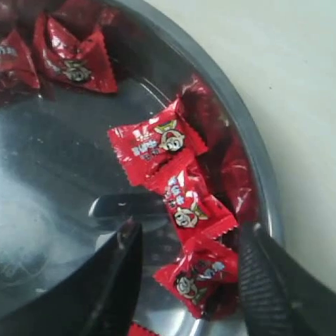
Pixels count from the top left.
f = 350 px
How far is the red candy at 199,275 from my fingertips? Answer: approximately 3.5 cm
